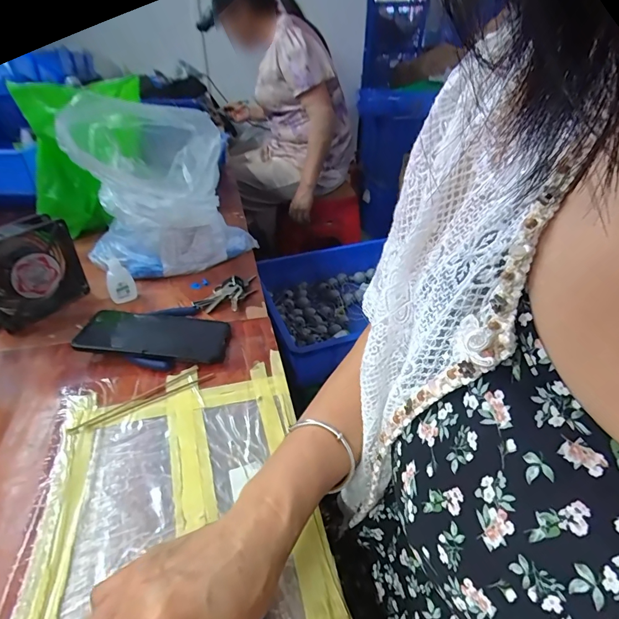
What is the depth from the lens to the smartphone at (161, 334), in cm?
48.7
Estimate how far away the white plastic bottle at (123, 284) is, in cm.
56.4
